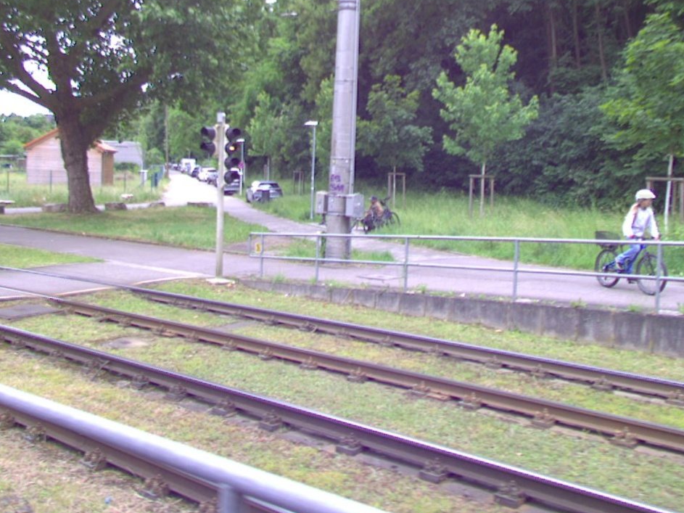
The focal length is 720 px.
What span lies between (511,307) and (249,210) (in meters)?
29.8

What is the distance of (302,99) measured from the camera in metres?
50.9

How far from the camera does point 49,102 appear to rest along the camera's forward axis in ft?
90.8

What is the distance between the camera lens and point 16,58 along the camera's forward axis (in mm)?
24965

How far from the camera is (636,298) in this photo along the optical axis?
10114 millimetres

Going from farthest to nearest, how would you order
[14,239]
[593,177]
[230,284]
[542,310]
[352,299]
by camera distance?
[593,177] > [14,239] > [230,284] > [352,299] > [542,310]

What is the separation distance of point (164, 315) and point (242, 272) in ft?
13.0

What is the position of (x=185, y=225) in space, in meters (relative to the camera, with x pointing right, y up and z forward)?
(-5.55, 1.09, 25.66)

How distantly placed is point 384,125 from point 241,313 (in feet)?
67.5

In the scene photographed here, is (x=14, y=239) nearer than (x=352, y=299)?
No

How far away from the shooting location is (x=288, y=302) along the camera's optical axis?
12.4 meters

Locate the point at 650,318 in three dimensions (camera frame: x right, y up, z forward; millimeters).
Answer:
(3882, -754, 9168)

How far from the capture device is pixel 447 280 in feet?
42.5

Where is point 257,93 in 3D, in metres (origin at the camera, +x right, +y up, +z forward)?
(-7.35, 13.91, 62.59)

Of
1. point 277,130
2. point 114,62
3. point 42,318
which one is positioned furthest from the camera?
point 277,130

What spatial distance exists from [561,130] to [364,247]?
18270 mm

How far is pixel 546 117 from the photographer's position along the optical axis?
34509mm

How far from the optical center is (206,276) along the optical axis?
571 inches

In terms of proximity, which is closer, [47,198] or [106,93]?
[106,93]

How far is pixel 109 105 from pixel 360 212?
1864 centimetres

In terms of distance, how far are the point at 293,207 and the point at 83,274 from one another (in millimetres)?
23705

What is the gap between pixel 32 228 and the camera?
2550 centimetres

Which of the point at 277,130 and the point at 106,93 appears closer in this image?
the point at 106,93
